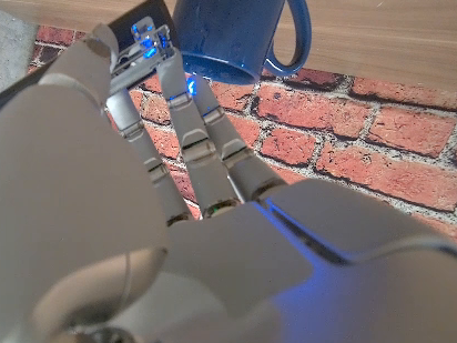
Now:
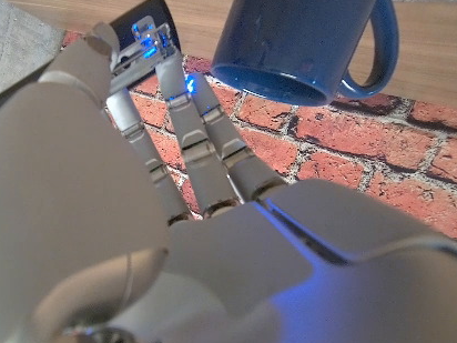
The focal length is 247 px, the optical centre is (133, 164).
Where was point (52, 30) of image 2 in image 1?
[24, 25]
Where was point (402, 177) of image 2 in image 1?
[346, 144]
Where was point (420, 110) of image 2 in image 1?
[359, 85]
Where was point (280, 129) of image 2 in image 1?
[244, 109]
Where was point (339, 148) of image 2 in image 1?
[295, 123]
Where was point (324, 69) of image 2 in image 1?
[249, 51]
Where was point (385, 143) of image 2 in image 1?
[332, 116]
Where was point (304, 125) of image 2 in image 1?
[264, 105]
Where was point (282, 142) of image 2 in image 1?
[246, 121]
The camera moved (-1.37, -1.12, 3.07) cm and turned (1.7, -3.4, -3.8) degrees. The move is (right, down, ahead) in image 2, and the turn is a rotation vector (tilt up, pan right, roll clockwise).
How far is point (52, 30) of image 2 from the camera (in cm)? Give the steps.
Same point in image 1: (24, 25)
Lens distortion: small, but non-square pixels can throw off triangulation
Depth by eye ≈ 87.3 cm
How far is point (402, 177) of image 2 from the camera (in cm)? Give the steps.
Same point in image 1: (346, 144)
Lens distortion: small
With the camera's turn undone = (346, 144) rotated by (-1.7, 3.4, 3.8) degrees = (373, 166)
Disparity in x = 373 − 402 = -29 px
Pixels from centre = 373 − 133 = 240 px
Depth = (focal length × move right − pixels from centre × move ahead) ÷ disparity = (247 × (-1.37) − 240 × 3.07) ÷ (-29) = (-338.39 − 736.8) ÷ (-29) = -1075.19 ÷ (-29) = 37.1 cm
